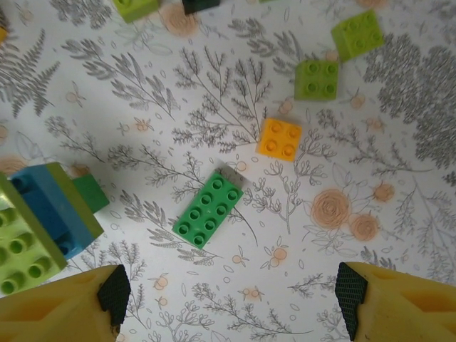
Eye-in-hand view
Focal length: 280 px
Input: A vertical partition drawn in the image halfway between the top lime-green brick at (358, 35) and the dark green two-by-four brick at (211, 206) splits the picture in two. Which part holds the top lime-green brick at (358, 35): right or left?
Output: Right
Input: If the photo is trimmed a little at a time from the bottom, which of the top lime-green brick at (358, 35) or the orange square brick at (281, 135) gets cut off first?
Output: The orange square brick
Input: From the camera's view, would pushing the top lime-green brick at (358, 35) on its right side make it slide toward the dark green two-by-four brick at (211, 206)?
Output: Yes
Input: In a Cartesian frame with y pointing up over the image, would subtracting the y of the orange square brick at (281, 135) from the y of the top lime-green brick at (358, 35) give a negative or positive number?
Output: Positive
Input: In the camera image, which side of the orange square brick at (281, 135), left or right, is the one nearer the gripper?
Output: Left
